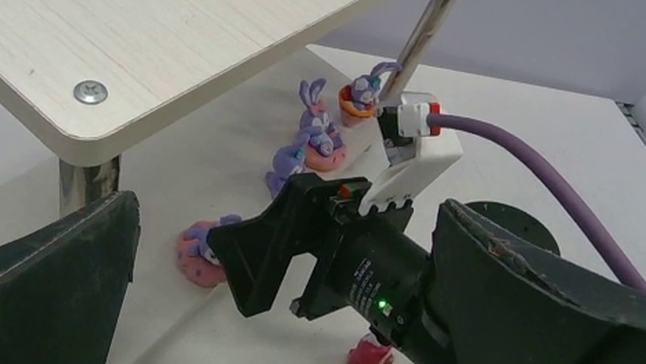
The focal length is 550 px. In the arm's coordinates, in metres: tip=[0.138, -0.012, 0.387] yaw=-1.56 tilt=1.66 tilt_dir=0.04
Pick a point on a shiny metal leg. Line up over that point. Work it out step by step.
Shiny metal leg: pixel (82, 184)
Where the gripper would land: (254, 272)
Offset right in the image ≈ -0.067 m
Offset up in the image ≈ 0.052 m
Image right, in the arm's axes = (cos(yaw), sin(yaw)) = (cos(-1.56), sin(-1.56)) = (0.011, -1.000)
Image up, in the arm's axes = (-sin(yaw), cos(yaw)) = (1.000, 0.011)
Move = offset right · image right + offset up · image up = -0.067 · (0.011, -1.000) + 0.052 · (1.000, 0.011) = (0.051, 0.068) m
New position = tip + move = (0.138, -0.012) + (0.051, 0.068) = (0.189, 0.056) m
Length of the move = √(0.051² + 0.068²) = 0.085 m
Lined up before the move (within 0.02 m)? 0.085 ≥ 0.02, so no
